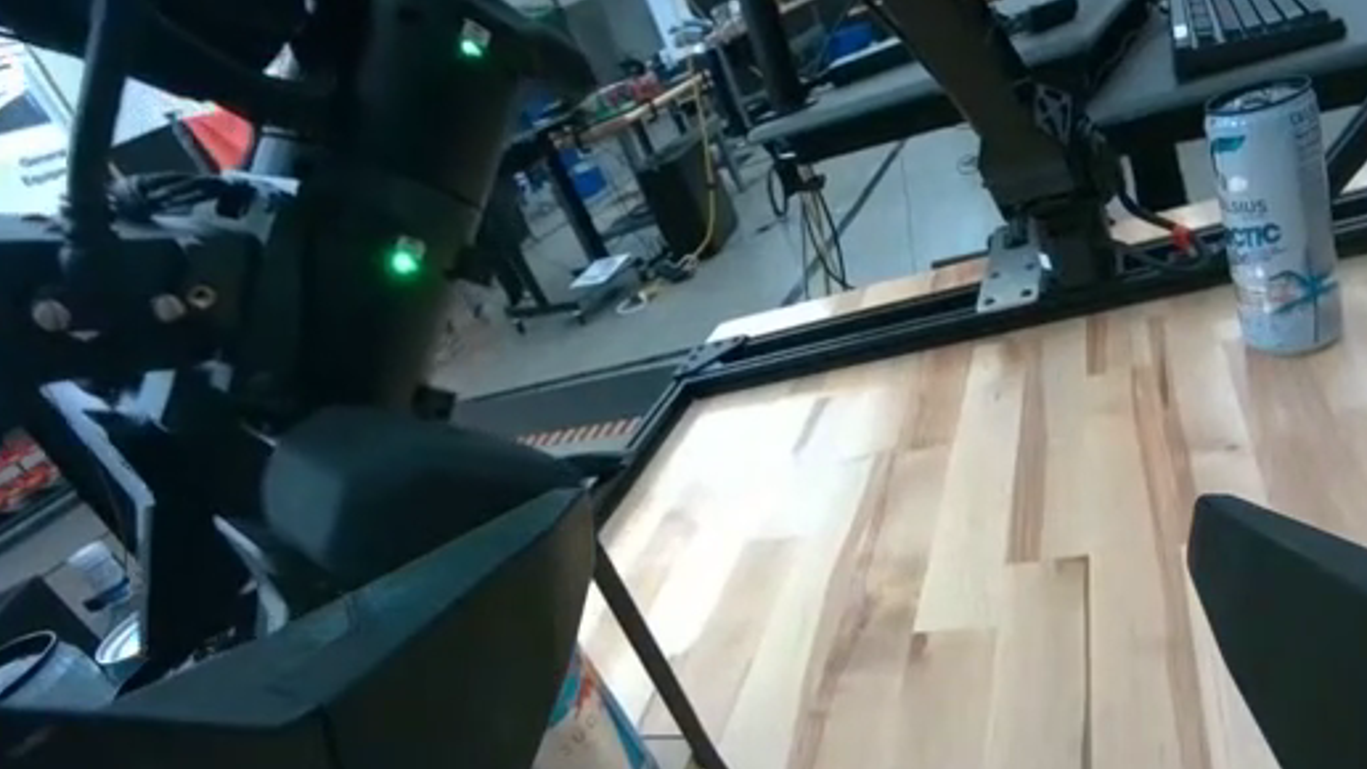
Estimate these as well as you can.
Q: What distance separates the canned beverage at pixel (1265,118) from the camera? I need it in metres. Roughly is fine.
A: Estimated at 0.46 m.
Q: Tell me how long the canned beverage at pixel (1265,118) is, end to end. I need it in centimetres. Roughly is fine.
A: Best guess, 16 cm.
